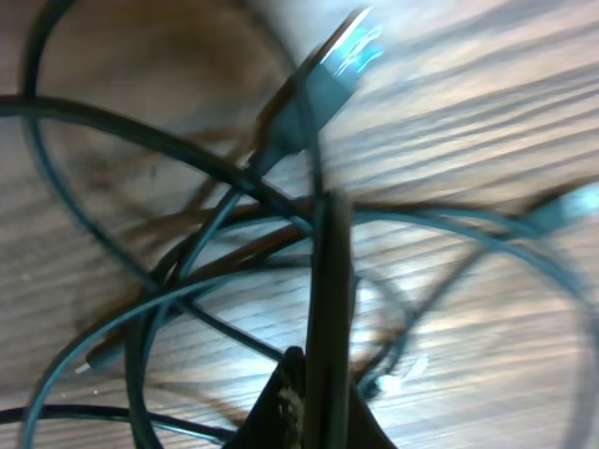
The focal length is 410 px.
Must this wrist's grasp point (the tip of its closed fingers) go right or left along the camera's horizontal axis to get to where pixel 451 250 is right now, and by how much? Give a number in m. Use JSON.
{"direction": "right", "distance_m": 0.055}

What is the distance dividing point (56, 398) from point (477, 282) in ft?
0.574

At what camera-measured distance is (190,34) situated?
0.105 m

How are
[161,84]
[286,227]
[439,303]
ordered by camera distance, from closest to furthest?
[161,84] → [286,227] → [439,303]

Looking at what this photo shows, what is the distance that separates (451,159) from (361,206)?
0.110ft

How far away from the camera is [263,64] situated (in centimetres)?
11.1

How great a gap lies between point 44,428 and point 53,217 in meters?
0.103

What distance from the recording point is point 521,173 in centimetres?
13.9

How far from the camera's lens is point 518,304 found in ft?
0.567

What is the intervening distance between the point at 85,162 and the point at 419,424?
7.74 inches

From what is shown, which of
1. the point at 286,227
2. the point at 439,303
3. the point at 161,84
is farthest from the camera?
the point at 439,303

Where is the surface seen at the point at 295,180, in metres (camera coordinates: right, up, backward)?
(-0.001, 0.014, -0.128)

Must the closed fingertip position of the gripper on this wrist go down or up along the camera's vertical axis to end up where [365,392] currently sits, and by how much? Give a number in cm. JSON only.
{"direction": "down", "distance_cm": 4.5}

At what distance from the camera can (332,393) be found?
0.068 m

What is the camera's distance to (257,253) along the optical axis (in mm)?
140

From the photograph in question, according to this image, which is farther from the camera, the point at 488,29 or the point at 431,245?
the point at 431,245

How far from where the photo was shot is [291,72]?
0.113m

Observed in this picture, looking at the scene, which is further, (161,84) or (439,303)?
(439,303)

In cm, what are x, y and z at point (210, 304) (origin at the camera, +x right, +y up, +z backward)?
(-3.2, -2.9, -14.9)

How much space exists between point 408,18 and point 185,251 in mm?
97

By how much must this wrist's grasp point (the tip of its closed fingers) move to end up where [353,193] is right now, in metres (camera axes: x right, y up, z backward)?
(0.015, 0.044, -0.039)

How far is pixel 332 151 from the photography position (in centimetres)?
12.5

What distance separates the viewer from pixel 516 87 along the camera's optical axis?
0.123m

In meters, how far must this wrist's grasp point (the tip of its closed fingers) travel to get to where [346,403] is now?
0.030

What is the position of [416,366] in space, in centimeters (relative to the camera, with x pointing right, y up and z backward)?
(5.4, -6.5, -18.4)

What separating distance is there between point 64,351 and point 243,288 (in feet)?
0.231

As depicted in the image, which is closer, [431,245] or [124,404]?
[431,245]
